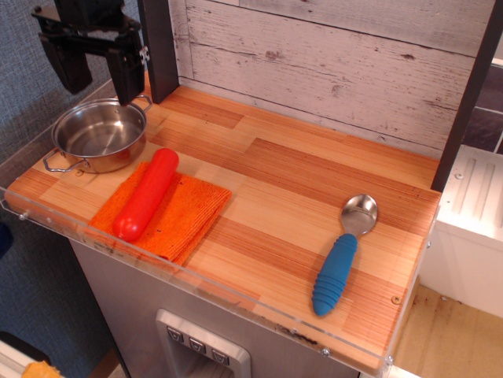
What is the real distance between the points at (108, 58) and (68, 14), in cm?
4.2
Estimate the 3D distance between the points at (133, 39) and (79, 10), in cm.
4.2
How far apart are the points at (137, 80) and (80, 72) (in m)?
0.058
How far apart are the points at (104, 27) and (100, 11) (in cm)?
2.1
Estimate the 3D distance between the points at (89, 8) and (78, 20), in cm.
1.3
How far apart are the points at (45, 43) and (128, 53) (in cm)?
7.6
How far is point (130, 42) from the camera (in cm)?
35.8
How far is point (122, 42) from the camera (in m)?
0.357
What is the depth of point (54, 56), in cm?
38.8
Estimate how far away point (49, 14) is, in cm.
37.9
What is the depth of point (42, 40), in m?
0.383
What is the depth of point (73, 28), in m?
0.359
